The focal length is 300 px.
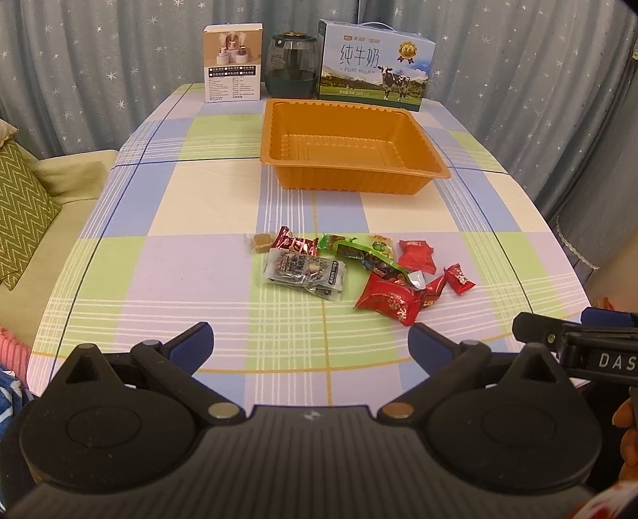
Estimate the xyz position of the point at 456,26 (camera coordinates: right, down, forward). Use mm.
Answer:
(453, -702, 640)

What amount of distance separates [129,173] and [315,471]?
528 mm

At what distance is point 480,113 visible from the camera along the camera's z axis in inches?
34.51

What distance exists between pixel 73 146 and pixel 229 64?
0.794m

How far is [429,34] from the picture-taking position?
67.9cm

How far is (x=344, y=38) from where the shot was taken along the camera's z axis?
0.543 metres

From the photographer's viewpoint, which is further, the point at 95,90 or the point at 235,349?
the point at 95,90

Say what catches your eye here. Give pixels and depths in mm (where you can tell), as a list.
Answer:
- green cushion [20,212]
- dark jar [293,66]: 582 mm
- grey clear packet [303,272]
- milk carton [375,66]: 599 mm
- brown candy [261,242]: 346 mm
- white box [233,64]: 563 mm

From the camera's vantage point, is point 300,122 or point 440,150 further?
point 440,150

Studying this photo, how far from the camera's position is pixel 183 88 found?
70.0cm

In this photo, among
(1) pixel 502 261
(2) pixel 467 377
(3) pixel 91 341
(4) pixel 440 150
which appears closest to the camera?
(2) pixel 467 377

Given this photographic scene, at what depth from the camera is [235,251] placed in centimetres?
34.8

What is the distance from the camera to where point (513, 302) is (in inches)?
12.97

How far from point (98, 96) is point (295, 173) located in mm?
898

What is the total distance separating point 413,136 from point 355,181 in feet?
0.560

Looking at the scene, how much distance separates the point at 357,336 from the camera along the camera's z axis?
29.1cm

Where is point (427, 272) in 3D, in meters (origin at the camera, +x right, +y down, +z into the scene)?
(0.134, 0.023, 0.324)

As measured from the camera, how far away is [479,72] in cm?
75.5
